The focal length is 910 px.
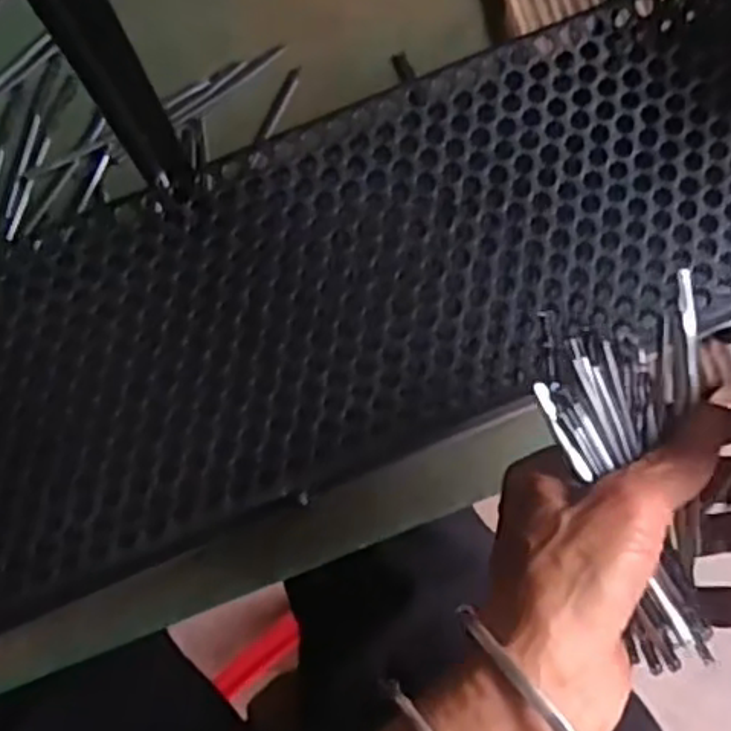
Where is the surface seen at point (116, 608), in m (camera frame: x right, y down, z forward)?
(-0.119, 0.116, 0.438)

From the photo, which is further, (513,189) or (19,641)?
(19,641)

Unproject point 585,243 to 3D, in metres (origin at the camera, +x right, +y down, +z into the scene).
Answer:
(0.090, -0.050, 0.374)

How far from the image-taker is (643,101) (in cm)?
38.6

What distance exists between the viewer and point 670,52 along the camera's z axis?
38.8cm

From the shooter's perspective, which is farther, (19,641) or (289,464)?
(19,641)

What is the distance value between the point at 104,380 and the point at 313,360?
8.4 cm

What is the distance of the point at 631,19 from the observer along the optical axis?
0.390 metres

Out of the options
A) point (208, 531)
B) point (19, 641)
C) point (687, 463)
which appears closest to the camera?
point (687, 463)

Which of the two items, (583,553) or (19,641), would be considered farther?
(19,641)

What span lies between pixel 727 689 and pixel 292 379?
904 millimetres

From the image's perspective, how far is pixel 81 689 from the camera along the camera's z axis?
0.484m

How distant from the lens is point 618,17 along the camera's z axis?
39.0 cm

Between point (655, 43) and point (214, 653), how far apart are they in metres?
0.750

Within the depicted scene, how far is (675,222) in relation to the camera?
14.79 inches

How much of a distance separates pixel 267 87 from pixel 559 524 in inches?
11.54

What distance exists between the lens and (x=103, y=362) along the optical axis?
0.370 m

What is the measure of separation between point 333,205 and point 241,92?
137mm

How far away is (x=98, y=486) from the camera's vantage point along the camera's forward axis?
363 mm

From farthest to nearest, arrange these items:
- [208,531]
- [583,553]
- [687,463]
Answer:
[208,531]
[687,463]
[583,553]

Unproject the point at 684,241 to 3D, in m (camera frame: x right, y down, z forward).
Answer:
(0.131, -0.051, 0.375)

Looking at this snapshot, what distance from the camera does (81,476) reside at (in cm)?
36.5

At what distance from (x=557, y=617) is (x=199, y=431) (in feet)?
0.533
